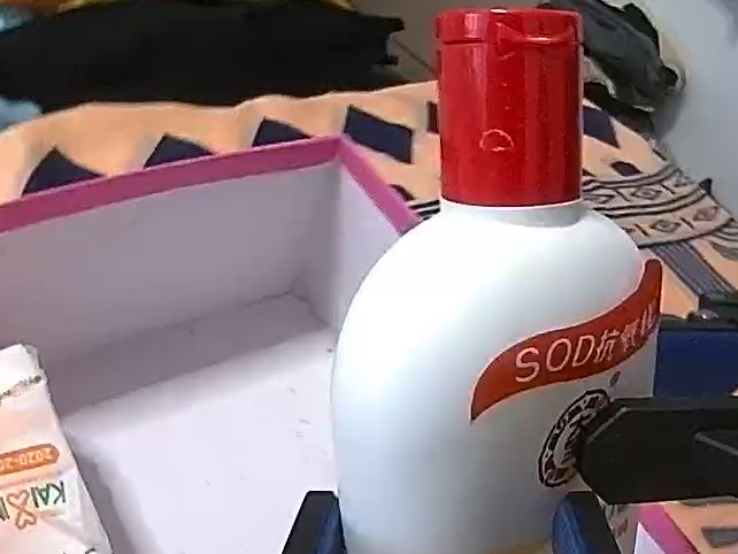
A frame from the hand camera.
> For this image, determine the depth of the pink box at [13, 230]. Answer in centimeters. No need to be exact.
23 cm
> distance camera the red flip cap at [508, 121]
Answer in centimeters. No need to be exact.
9 cm
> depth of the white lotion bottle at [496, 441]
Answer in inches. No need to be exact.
4 in
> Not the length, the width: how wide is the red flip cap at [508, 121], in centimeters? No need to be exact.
2 cm
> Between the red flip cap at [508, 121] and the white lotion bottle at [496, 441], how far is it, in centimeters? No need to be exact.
4 cm
